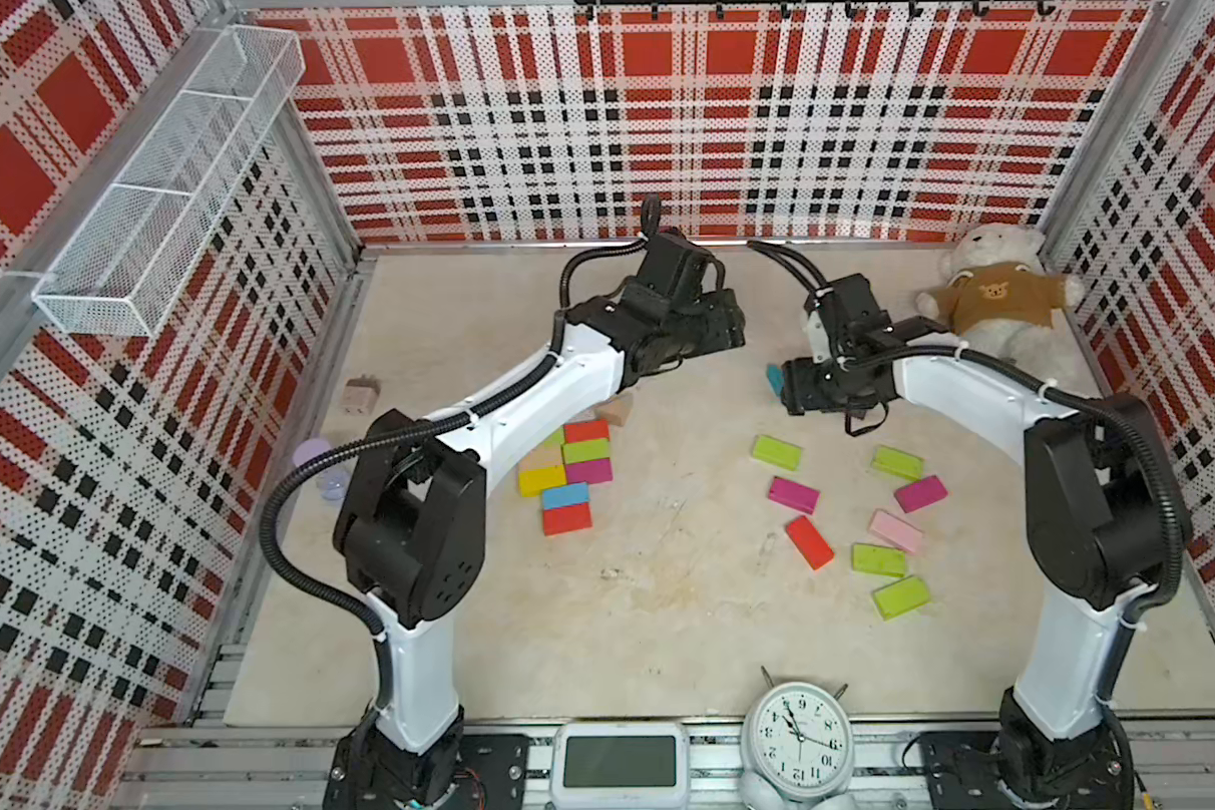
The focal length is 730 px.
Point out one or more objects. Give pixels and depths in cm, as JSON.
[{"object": "blue rectangular block", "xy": [555, 496], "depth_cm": 95.2}, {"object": "red block", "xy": [598, 431], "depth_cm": 100.8}, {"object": "pink rectangular block", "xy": [892, 529], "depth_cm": 91.5}, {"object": "lime green block", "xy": [880, 559], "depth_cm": 88.5}, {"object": "white wire mesh basket", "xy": [124, 275], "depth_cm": 69.6}, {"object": "lime green block lowest", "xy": [896, 596], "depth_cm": 86.6}]
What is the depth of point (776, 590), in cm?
87.3
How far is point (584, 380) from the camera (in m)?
0.603
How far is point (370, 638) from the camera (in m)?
0.539
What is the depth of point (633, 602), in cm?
86.6
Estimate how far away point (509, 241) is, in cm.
128.4
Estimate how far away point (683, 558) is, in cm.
89.9
